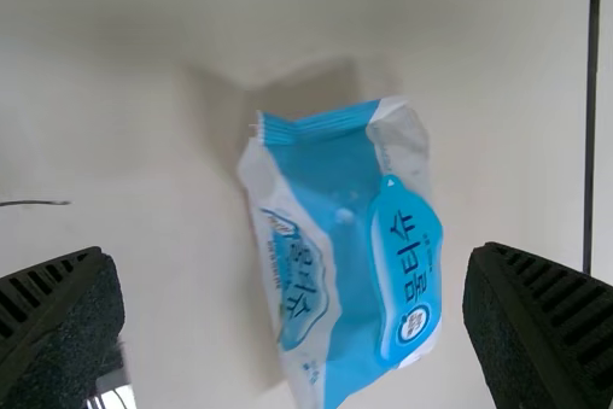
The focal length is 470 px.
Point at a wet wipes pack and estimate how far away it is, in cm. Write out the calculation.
Pixel: (334, 180)
Edge pixels: (326, 112), (370, 383)
Span in pixels = sqrt((370 - 326)**2 + (383 - 112)**2) = 275 px
Actual span ~ 10.3 cm
Depth = focal length * actual span / span in pixels = 470 * 10.3 / 275 = 17.6 cm
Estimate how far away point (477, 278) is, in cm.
10.8
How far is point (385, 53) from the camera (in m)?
0.23
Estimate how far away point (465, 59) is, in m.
0.27
